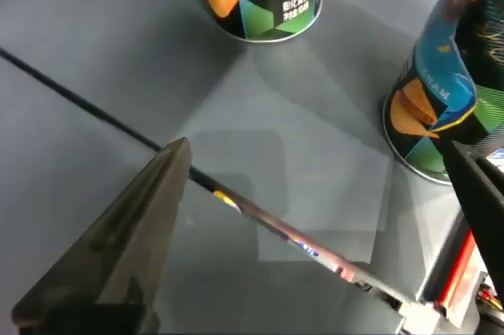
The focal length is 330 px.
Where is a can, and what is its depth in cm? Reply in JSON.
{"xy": [266, 10], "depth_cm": 16.8}
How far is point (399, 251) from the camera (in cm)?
14.4
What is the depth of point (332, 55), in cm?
18.4
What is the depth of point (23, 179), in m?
0.162
